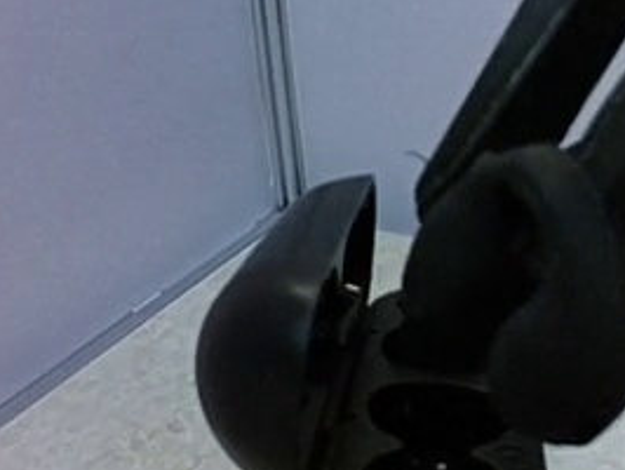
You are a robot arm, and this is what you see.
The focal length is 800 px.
Is point (290, 266) less than 3 centimetres away from where the picture was taken?
=> No
How far do you reckon point (344, 109) is from point (219, 257)? Answer in a sentence.
=> My estimate is 23.7 centimetres.
How far into the scene is point (236, 99), counting from the camera? Tell me briefly.
=> Roughly 95.3 centimetres.
Range to point (304, 123)? Tell me briefly.
=> Around 102.3 centimetres.
Compared with point (5, 125), is point (219, 257) closer to the camera?
=> No
Is point (344, 109) out past 200 centimetres from the camera?
=> No
